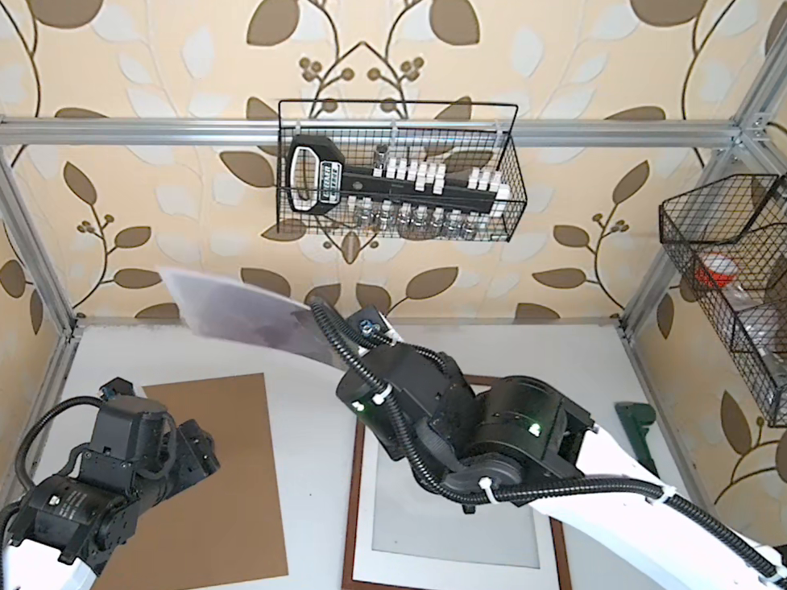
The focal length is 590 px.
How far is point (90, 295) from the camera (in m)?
1.221
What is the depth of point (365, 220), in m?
0.910
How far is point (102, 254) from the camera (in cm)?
113.6
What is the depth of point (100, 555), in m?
0.497
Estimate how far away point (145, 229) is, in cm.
109.5
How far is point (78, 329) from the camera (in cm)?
125.6
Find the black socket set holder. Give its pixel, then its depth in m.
(320, 176), 0.862 m
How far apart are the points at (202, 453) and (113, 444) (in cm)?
16.1
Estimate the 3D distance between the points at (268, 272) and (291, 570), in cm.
57.7
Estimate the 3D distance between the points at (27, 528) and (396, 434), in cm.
30.7
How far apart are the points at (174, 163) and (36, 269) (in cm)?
36.7
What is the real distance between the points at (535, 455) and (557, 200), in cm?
79.9
